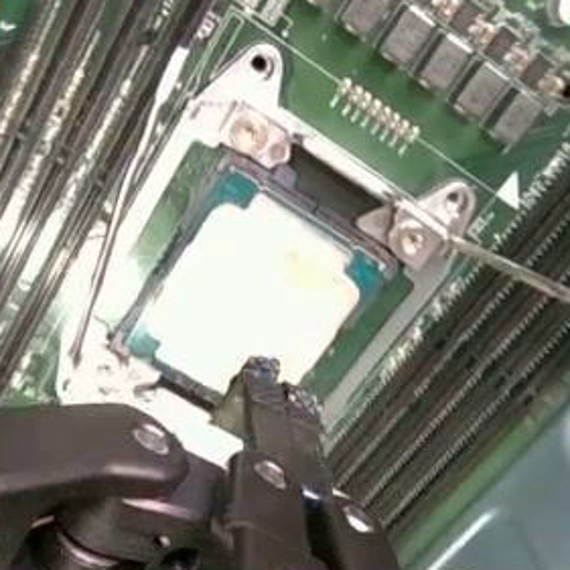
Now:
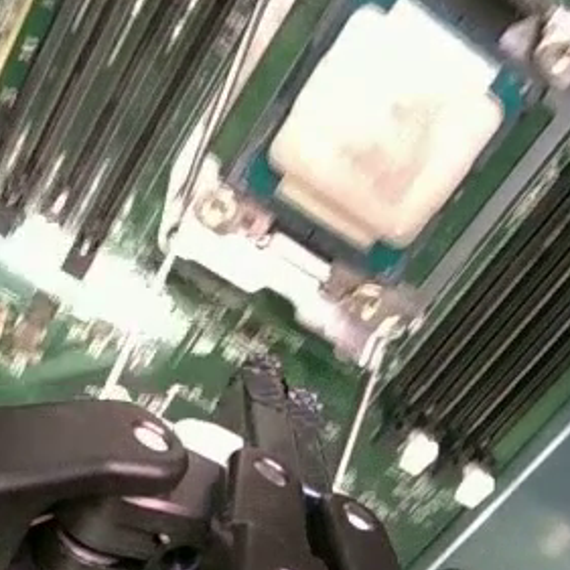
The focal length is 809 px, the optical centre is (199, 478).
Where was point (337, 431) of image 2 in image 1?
hidden
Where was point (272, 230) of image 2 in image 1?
[157, 385]
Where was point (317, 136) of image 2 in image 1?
[189, 309]
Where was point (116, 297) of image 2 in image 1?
hidden
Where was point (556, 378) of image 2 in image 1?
[435, 506]
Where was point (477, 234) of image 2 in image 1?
[350, 385]
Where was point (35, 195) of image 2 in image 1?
out of view
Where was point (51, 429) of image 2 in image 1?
on the gripper
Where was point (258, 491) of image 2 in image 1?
on the gripper
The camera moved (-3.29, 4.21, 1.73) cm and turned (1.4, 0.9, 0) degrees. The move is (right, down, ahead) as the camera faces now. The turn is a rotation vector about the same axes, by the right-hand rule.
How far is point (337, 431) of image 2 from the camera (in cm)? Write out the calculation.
Match in image 1: hidden, so can't triangulate
Depth by eye ≈ 23.6 cm
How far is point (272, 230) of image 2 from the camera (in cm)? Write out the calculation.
Match in image 1: (157, 385)
Lens distortion: small
Corrected for the turn = (157, 385) rotated by (-1.4, -0.9, 0) degrees = (144, 405)
Parallax in y = 405 − 230 = 175 px
Pixels from centre = 405 − 478 = -73 px
Depth = (focal length × move down − pixels from centre × move ahead) / parallax = (809 × 4.21 − (-73) × 1.73) / 175 = (3405.89 − (-126.29)) / 175 = 3532.18 / 175 = 20.2 cm
